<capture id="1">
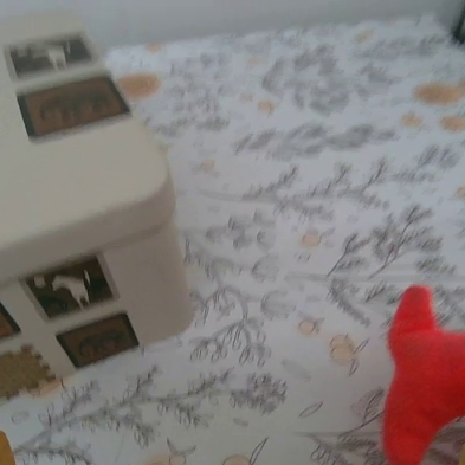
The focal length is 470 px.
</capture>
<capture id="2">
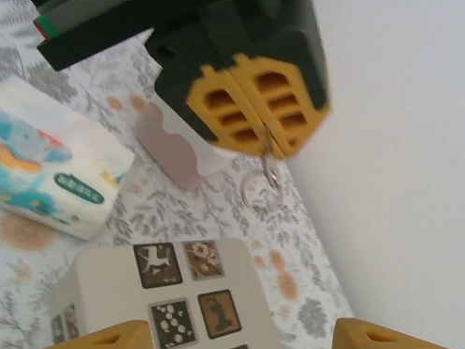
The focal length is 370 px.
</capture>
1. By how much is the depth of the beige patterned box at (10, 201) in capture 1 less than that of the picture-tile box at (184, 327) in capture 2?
5.9 inches
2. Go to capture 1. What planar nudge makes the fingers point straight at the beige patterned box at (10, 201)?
Left 2.9 inches and up 1.2 inches
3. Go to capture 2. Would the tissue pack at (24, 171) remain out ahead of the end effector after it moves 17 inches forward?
No
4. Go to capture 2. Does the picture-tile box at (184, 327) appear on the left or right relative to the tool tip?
Left
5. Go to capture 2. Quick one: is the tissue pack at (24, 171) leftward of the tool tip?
Yes
